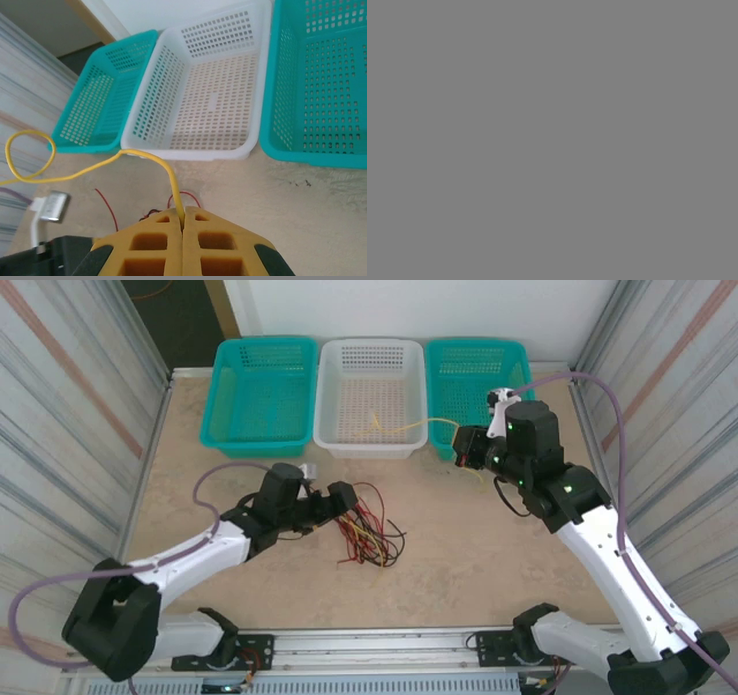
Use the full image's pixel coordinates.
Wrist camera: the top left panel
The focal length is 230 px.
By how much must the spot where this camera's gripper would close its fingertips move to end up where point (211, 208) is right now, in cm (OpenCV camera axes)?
(5.2, 9.6, 31.4)

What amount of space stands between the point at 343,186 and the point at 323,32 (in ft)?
1.03

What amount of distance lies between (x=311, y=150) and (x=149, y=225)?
0.37 metres

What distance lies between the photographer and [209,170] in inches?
17.51

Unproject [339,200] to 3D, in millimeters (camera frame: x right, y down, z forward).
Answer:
(227, 91, 322)

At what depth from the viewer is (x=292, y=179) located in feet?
1.20

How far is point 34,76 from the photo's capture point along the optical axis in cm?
76.8

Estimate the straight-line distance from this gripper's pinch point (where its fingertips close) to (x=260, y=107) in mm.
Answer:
276

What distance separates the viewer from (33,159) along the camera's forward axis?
0.76 m

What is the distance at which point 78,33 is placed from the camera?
2.83m

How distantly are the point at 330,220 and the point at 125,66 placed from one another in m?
0.66

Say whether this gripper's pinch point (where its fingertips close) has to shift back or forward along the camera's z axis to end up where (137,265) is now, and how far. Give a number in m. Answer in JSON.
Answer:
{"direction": "back", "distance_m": 0.034}

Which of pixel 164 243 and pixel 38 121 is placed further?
pixel 38 121

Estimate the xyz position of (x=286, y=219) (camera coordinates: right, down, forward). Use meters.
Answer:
(0.160, 0.126, 0.344)

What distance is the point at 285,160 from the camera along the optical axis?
282 mm

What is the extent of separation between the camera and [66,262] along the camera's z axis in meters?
0.25

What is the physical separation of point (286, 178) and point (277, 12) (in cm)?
29.4

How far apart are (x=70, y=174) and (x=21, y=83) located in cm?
35.9

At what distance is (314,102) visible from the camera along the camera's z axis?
401 mm

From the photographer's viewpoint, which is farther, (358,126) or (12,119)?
(12,119)

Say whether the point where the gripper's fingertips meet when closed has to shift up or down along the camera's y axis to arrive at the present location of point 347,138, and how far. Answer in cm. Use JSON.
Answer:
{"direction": "up", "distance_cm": 3.1}

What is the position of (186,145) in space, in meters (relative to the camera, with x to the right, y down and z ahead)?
(0.009, 0.019, 0.492)

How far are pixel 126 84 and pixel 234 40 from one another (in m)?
0.36

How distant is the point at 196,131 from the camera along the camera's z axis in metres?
0.49

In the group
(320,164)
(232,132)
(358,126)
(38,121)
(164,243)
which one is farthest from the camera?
(38,121)

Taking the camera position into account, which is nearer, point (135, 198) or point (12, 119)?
point (135, 198)

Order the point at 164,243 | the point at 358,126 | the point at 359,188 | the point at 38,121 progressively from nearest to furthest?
the point at 164,243 → the point at 359,188 → the point at 358,126 → the point at 38,121
